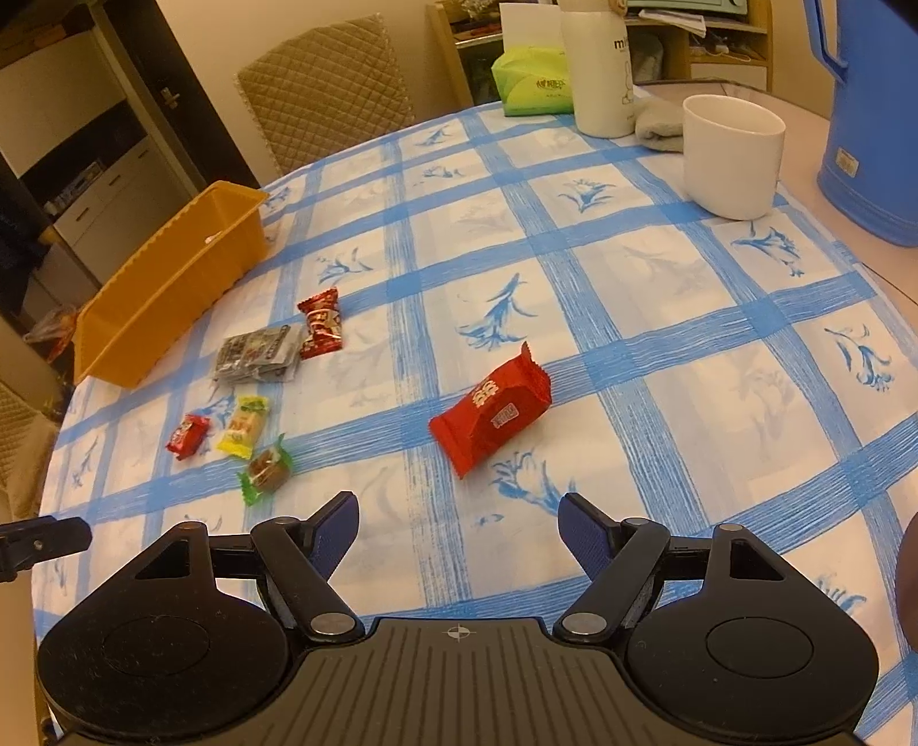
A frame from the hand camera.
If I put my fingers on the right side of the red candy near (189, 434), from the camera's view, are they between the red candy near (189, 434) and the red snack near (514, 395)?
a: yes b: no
a
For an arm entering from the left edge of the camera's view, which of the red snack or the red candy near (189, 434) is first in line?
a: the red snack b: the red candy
b
